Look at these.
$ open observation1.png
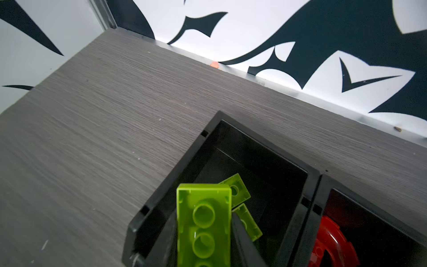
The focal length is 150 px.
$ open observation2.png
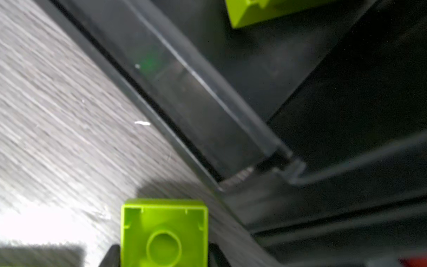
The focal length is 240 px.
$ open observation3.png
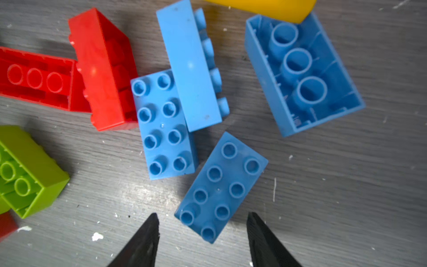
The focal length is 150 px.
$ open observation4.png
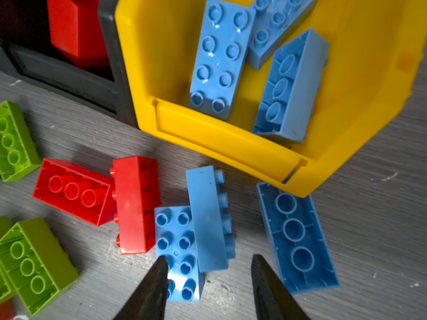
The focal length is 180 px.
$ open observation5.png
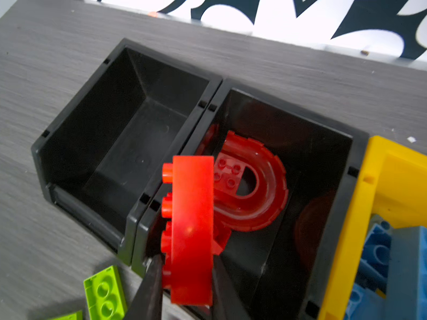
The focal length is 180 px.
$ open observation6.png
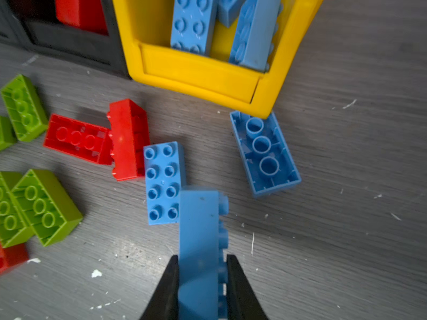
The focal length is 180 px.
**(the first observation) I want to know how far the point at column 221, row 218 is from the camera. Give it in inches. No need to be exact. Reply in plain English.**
The depth is 3 inches.

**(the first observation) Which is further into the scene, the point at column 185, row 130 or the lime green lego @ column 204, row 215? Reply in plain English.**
The point at column 185, row 130 is farther.

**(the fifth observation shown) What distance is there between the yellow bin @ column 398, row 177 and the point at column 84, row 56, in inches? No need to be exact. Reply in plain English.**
Somewhere around 17 inches.

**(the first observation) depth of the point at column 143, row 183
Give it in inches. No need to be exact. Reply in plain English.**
Around 9 inches.

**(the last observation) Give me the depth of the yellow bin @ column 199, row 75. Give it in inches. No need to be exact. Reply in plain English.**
Estimated at 5 inches.

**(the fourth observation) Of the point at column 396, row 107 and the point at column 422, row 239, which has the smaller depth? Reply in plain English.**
Going with the point at column 396, row 107.

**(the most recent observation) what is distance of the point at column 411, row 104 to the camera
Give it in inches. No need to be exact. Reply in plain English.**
Estimated at 6 inches.

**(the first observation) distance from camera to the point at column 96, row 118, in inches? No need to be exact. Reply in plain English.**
11 inches from the camera.

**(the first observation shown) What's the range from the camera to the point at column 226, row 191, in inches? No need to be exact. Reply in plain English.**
Maybe 3 inches.

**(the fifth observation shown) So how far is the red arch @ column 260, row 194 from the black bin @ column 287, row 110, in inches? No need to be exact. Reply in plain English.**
About 3 inches, straight-line.

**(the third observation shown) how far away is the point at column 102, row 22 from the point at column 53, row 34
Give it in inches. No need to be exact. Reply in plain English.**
It's about 3 inches.

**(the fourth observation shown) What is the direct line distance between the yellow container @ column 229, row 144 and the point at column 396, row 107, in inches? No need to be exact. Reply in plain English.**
About 3 inches.

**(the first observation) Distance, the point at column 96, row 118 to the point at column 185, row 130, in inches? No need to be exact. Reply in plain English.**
Straight line: 7 inches.

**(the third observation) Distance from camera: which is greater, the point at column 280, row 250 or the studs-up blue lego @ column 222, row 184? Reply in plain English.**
The studs-up blue lego @ column 222, row 184 is farther.

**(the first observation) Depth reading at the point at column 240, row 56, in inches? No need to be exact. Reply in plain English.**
About 13 inches from the camera.

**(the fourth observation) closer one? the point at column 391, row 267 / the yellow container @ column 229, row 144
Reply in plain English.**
The yellow container @ column 229, row 144 is nearer.

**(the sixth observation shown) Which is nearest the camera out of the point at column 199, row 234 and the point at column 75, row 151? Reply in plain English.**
The point at column 199, row 234, by the look of it.

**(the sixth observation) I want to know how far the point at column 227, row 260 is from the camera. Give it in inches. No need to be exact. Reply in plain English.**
The camera is 3 inches from the point at column 227, row 260.

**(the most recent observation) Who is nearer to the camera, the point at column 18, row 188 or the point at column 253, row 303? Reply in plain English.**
That would be the point at column 253, row 303.

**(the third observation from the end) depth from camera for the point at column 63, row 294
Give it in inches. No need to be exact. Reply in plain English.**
6 inches, roughly.

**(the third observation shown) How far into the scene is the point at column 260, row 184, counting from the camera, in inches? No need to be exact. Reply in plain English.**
4 inches from the camera.

